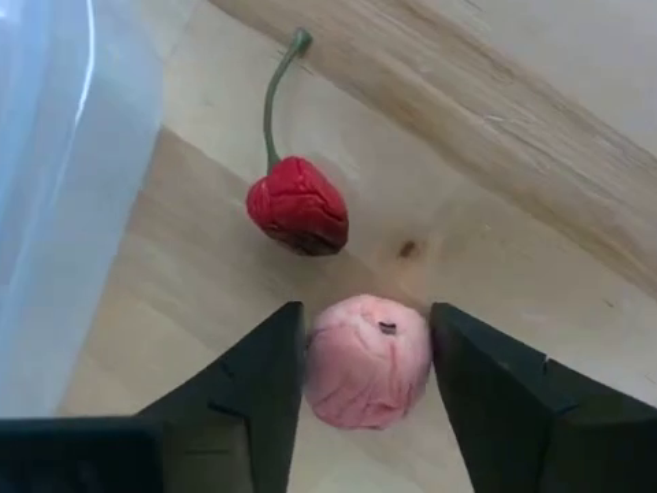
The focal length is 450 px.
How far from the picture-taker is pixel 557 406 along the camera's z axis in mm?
60

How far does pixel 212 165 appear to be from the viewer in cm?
11.2

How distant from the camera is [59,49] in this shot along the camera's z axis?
10.6cm

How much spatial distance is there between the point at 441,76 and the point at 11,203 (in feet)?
0.379

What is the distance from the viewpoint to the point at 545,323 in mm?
111

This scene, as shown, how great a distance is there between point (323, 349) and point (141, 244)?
0.193 feet

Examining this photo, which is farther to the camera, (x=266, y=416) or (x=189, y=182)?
(x=189, y=182)

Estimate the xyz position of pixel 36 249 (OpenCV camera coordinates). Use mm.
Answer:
(-81, 1, 123)

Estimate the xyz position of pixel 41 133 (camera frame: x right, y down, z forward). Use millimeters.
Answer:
(-73, -29, 113)

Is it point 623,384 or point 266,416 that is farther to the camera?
point 623,384

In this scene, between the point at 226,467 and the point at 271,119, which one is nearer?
the point at 226,467

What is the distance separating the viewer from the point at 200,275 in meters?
0.119

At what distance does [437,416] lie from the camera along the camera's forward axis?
0.396 feet

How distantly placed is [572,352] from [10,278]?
0.154m

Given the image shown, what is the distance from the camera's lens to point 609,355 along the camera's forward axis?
0.365 feet

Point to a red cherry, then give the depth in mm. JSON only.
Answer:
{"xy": [297, 206], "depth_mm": 93}

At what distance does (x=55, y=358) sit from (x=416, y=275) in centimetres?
10.7

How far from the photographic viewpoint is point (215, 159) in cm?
11.2
